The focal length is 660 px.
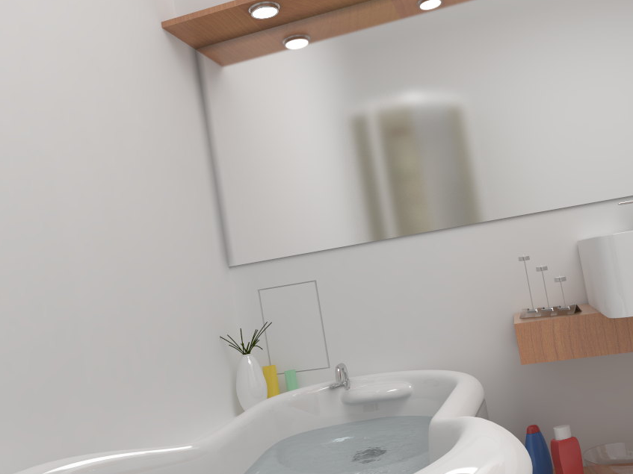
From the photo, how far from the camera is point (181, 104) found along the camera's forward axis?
2.46 meters

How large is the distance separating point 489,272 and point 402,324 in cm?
36

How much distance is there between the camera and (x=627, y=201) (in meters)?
2.21

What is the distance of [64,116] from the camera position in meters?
1.77

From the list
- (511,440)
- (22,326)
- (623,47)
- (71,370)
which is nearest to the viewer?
(511,440)

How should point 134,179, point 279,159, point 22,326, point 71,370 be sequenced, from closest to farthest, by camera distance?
point 22,326 < point 71,370 < point 134,179 < point 279,159

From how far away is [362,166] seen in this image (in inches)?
96.9

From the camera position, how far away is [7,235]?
58.7 inches

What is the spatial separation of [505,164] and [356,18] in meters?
0.78

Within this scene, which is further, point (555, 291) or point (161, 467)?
point (555, 291)

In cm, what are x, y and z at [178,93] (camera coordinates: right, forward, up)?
(-51, 245, 53)

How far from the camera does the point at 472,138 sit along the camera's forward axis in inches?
92.5

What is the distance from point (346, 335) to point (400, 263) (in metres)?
0.34

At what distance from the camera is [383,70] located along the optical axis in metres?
2.45

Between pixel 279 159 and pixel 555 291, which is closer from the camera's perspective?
pixel 555 291

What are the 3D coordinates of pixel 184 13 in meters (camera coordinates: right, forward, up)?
(-0.50, 2.54, 0.85)

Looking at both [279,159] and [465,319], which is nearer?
[465,319]

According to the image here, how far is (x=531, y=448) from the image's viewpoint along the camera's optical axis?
213 cm

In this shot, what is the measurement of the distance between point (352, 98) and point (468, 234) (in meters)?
0.66

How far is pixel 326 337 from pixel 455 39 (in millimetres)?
1187

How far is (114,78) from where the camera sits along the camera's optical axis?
2.04m

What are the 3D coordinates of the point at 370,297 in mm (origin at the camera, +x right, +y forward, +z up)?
(199, 2449, -224)

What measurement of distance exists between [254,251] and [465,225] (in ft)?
2.65
